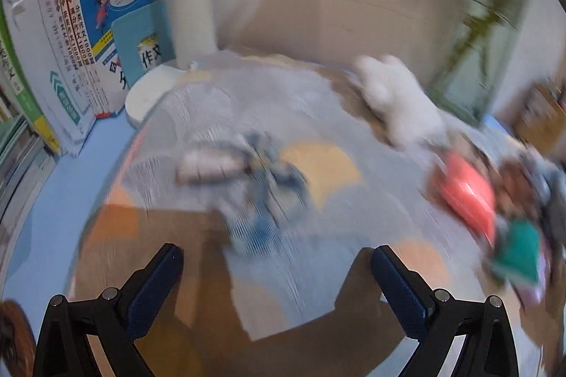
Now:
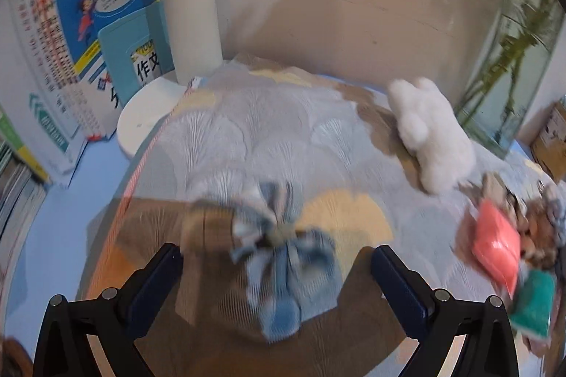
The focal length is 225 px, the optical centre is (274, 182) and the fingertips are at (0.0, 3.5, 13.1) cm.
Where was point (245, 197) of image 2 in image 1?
[232, 142]
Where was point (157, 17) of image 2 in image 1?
[160, 13]
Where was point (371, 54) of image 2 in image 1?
[347, 41]
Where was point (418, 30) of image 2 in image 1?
[389, 17]
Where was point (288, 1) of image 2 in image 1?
out of view
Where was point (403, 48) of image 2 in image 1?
[376, 34]
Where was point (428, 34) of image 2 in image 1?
[398, 20]
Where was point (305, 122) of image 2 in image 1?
[284, 94]
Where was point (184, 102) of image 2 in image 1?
[184, 78]
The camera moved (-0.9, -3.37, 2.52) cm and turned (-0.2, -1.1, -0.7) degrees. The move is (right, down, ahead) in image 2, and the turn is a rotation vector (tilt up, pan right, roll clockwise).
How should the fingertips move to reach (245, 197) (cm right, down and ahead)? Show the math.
Match in image 1: (232, 142)
Lens distortion: small
Without the rotation = (232, 142) rotated by (0.2, 1.1, 0.7) degrees = (237, 141)
Disparity in y = 141 - 197 = -56 px
Pixels from centre = 141 - 182 = -41 px
Depth = (focal length * move down - pixels from centre * move ahead) / disparity = (225 * (-3.37) - (-41) * 2.52) / (-56) = (-758.25 - (-103.32)) / (-56) = -654.93 / (-56) = 11.7 cm
Right of the camera = (x - centre x) * depth / focal length = (245 - 274) * 11.7 / 225 = -1.5 cm
Down from the camera = (y - centre y) * depth / focal length = (197 - 182) * 11.7 / 225 = 0.8 cm
Offset = (right, down, depth) - fingertips = (-1.5, 0.8, 11.7) - (0.0, 3.5, 13.1) = (-1.5, -2.7, -1.4) cm
Between the fingers? no
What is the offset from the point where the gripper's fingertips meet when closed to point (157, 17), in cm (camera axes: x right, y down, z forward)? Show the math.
Match in image 1: (160, 13)
Lens distortion: too large to triangulate
Depth by eye: about 17.3 cm
Right of the camera: about -13.1 cm
Down from the camera: about -18.3 cm
Offset = (right, down, depth) - fingertips = (-13.1, -18.3, 17.3) - (0.0, 3.5, 13.1) = (-13.1, -21.8, 4.2) cm
Between the fingers? no
